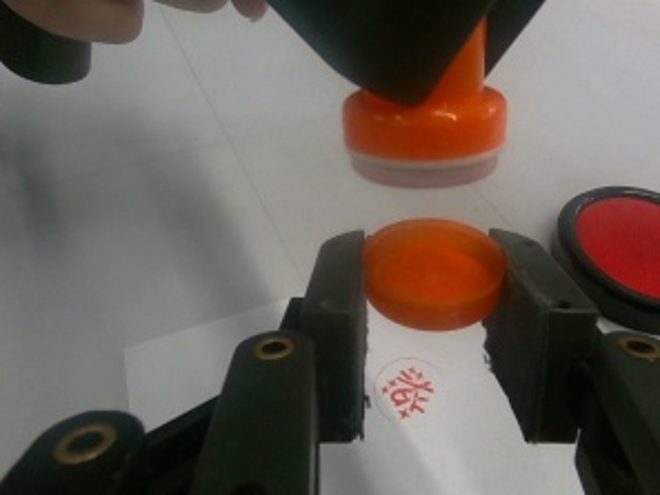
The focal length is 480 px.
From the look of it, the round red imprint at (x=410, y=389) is 15.3 cm from the camera.
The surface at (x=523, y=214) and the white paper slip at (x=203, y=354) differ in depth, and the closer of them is the white paper slip at (x=203, y=354).
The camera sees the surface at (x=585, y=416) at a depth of 6.7 cm.
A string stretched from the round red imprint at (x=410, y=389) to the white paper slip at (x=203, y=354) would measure 6.9 cm.
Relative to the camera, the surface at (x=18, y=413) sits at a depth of 15.7 cm.
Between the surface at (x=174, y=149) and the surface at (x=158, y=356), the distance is 11.6 cm.
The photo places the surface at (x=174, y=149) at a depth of 24.5 cm.
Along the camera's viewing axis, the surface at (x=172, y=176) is 23.1 cm out.
